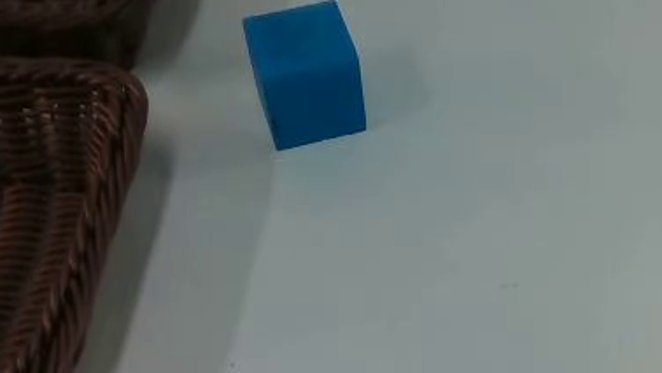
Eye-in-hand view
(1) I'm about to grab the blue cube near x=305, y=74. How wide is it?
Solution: approx. 5.1 cm
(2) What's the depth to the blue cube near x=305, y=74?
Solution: approx. 51.4 cm
